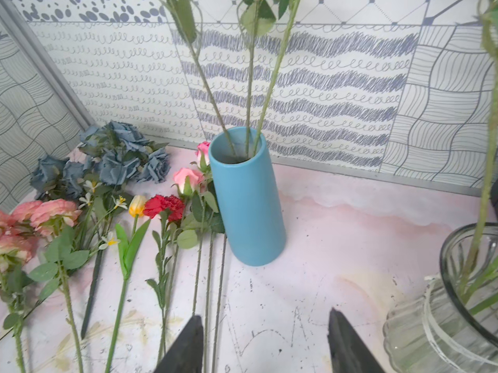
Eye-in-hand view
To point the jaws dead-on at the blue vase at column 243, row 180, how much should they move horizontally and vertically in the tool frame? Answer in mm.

24 millimeters to the left, then 51 millimeters down

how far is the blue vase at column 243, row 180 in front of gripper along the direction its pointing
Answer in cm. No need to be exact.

21 centimeters

